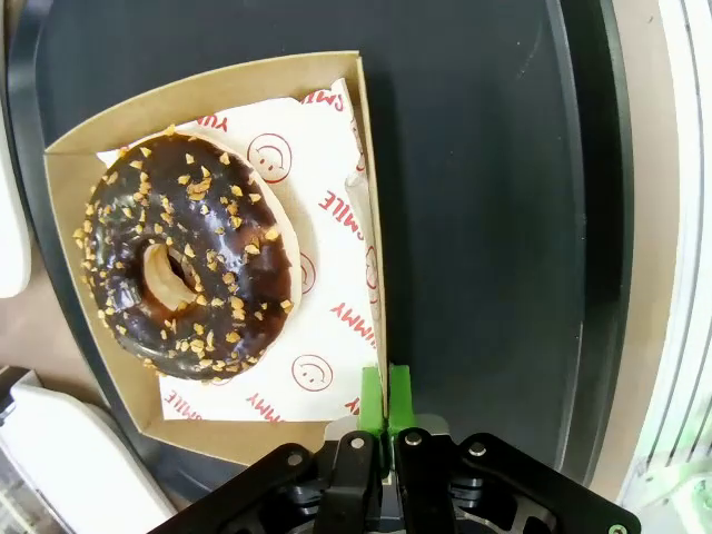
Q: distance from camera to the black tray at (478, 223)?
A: 13.6 cm
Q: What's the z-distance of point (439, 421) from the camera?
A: 11.6 cm
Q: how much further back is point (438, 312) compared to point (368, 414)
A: 3.6 cm
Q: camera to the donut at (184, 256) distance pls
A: 11.8 cm
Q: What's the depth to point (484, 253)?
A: 14.0 cm
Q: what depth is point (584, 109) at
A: 11.2 cm
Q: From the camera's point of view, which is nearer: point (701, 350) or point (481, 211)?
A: point (481, 211)
